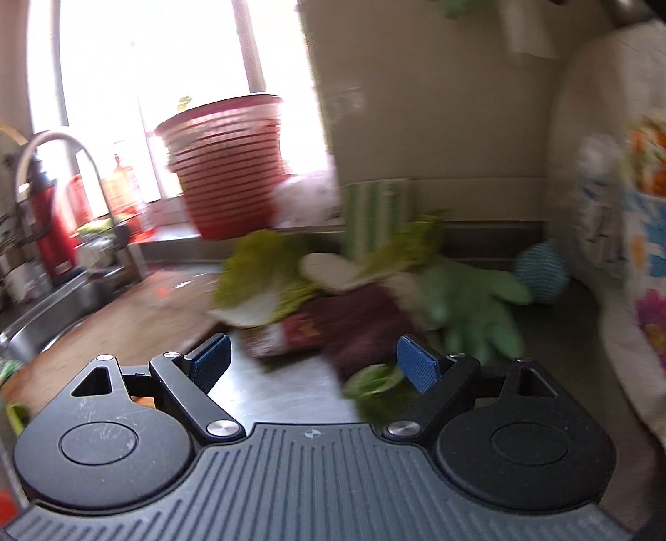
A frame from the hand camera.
deeper object, the green rubber glove seen at x=470, y=304 vs the small green leaf seen at x=375, y=383 ... The green rubber glove.
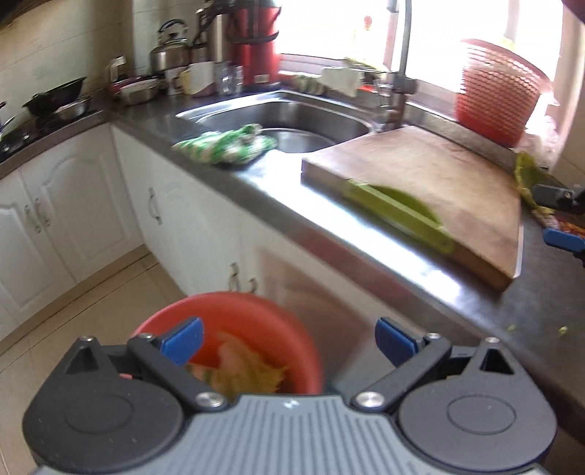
deeper object, the point at x=413, y=272 vs the orange bin seen at x=234, y=314 ... The orange bin seen at x=234, y=314.
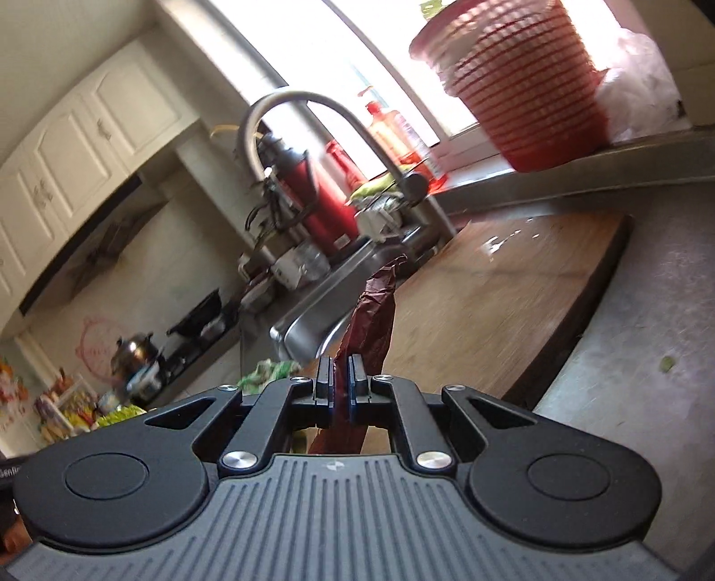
deeper object, the dark red wrapper seen at x=371, y=320 vs the point at x=366, y=393 ... The dark red wrapper seen at x=371, y=320.
